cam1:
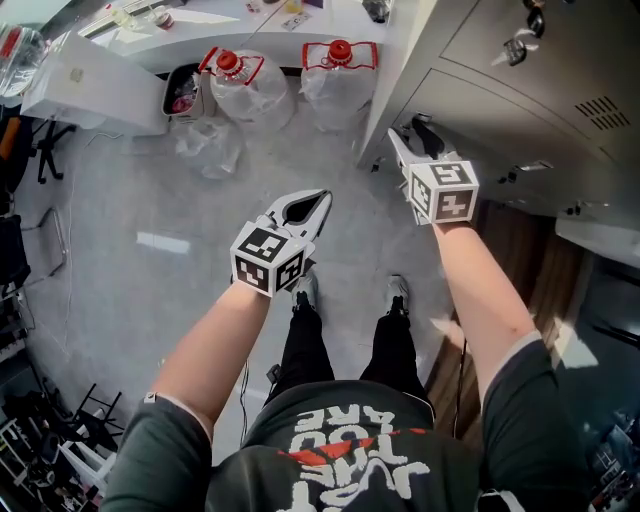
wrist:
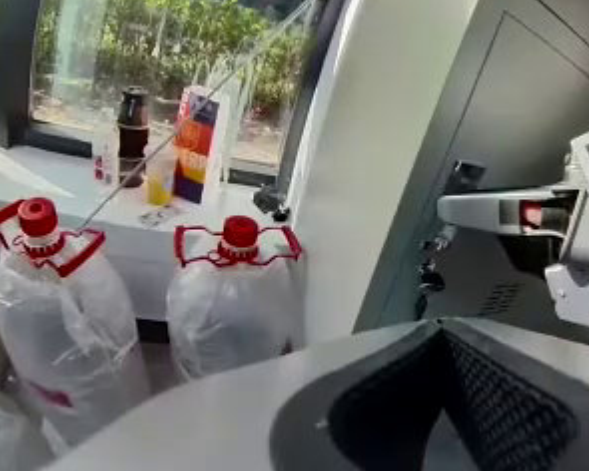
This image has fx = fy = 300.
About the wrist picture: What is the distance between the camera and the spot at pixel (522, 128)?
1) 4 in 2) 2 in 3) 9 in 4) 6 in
3) 9 in
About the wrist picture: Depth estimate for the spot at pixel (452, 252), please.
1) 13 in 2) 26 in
1) 13 in
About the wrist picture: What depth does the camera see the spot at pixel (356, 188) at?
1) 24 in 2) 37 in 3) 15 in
3) 15 in
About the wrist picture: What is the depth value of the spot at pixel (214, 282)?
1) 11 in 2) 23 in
2) 23 in
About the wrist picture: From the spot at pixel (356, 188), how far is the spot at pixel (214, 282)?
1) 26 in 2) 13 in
2) 13 in
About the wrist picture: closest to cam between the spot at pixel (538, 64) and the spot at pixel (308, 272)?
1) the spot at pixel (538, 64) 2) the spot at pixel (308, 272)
1) the spot at pixel (538, 64)
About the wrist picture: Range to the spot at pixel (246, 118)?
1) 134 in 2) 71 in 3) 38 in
3) 38 in
